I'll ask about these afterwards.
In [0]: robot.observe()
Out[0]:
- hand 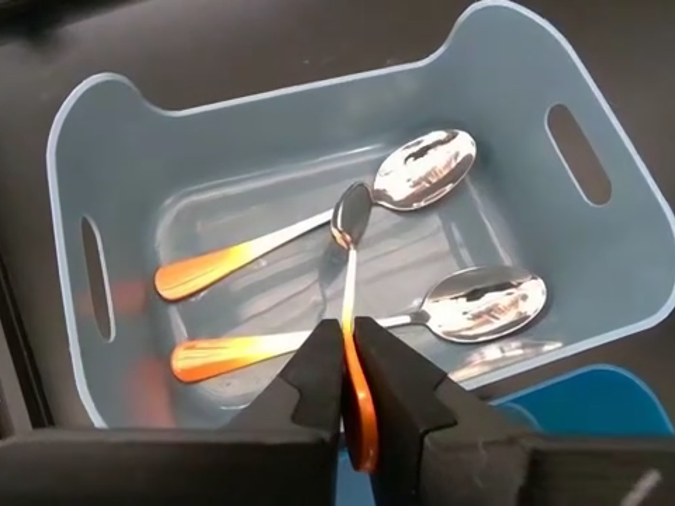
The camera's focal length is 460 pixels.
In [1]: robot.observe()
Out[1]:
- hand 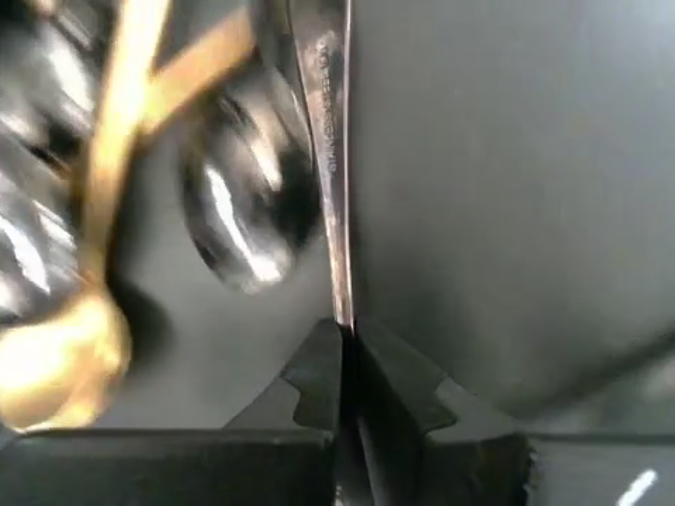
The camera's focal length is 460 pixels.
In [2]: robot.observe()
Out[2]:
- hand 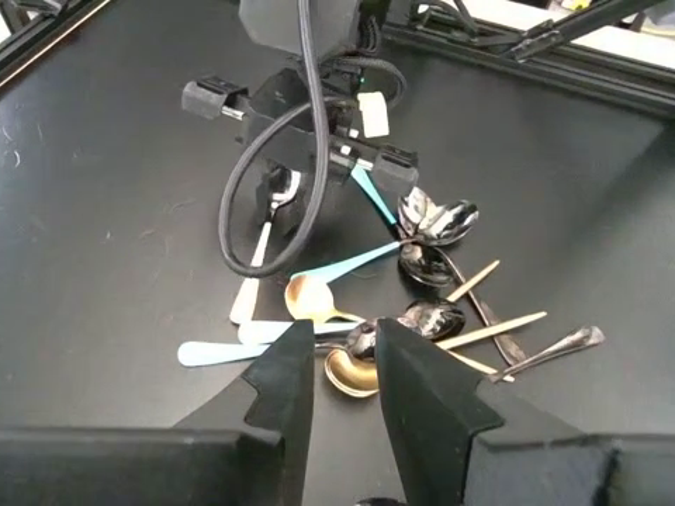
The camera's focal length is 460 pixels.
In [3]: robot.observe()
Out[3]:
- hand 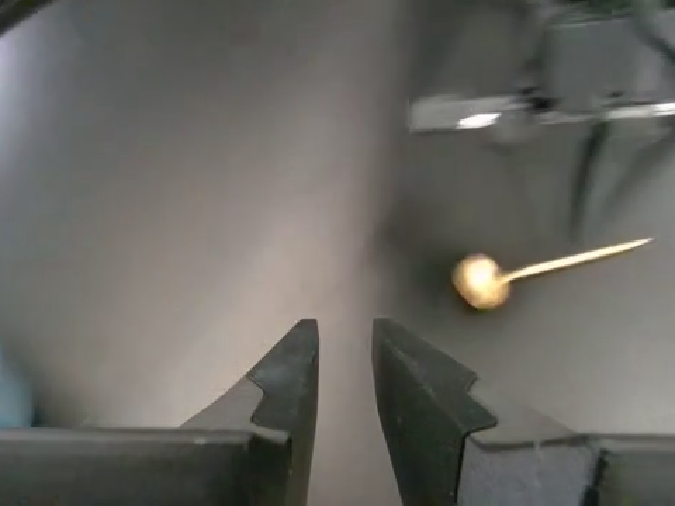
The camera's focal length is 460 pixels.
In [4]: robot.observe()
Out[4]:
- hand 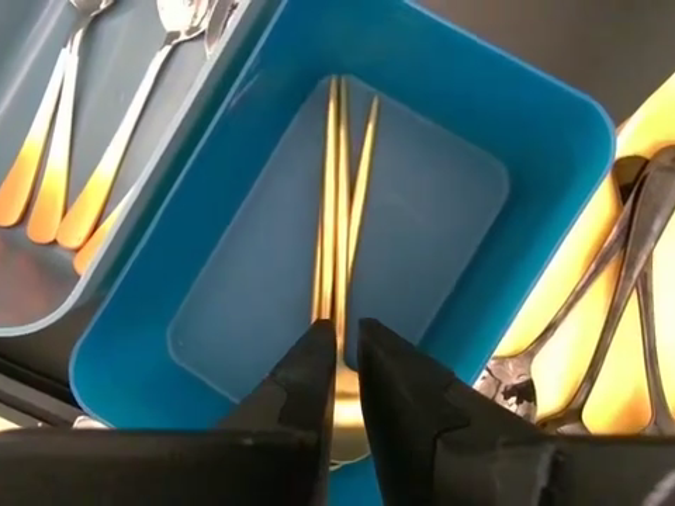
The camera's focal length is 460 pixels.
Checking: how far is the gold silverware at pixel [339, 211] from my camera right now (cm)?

22.1

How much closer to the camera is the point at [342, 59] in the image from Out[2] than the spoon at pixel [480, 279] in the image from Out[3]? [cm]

4.8

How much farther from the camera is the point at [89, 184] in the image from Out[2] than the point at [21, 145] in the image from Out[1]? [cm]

27.0

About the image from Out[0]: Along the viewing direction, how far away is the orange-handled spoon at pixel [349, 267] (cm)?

22.4

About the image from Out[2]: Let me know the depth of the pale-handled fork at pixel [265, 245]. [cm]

36.8

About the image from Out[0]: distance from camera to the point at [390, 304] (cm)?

22.4

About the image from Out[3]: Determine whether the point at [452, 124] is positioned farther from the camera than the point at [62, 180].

No.

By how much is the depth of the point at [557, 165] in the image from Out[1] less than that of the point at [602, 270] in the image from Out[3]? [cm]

25.7

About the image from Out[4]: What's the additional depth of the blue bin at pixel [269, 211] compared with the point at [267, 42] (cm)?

5.8

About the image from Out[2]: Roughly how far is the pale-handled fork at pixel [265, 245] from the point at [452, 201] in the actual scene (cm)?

17.5

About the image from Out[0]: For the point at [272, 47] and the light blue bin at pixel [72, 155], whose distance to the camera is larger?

point at [272, 47]

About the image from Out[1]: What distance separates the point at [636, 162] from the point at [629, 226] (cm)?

1.5

